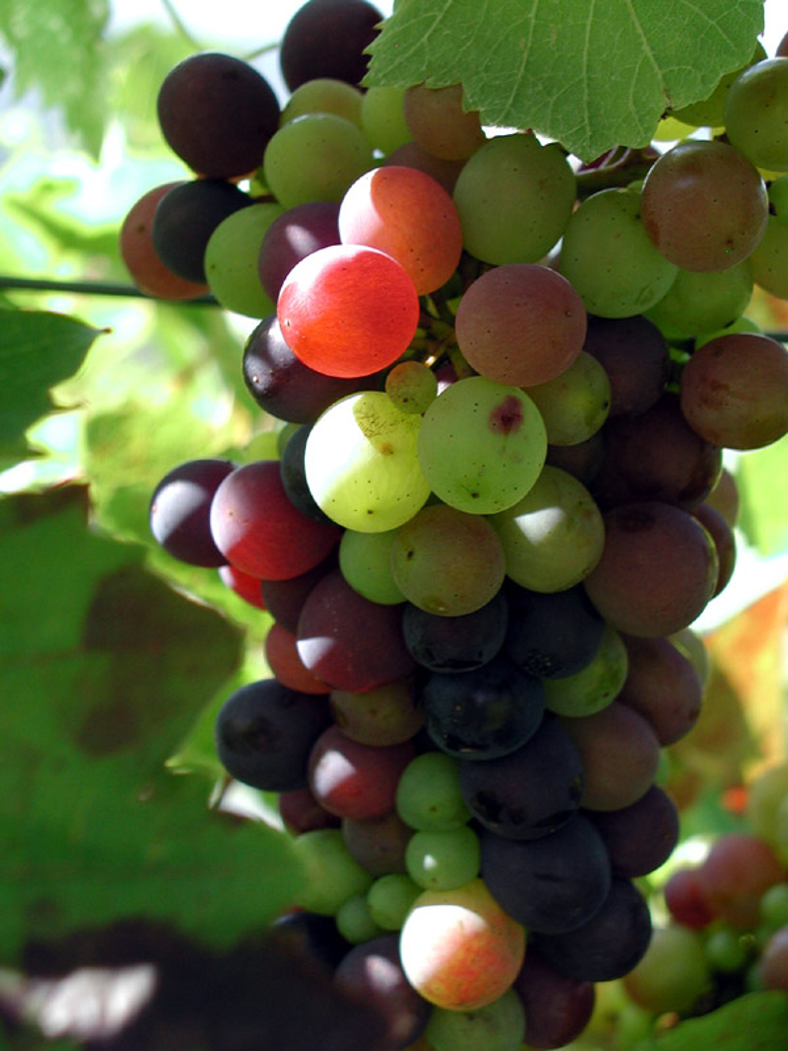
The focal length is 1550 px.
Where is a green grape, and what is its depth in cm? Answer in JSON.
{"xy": [365, 463], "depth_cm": 16.8}
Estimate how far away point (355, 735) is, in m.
0.19
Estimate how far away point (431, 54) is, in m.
0.17
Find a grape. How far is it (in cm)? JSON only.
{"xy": [348, 310], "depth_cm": 16.2}
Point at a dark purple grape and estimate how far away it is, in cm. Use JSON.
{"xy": [527, 786], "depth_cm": 17.8}
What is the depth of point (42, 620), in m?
0.15
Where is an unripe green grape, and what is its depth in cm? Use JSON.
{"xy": [514, 199], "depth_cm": 17.4}
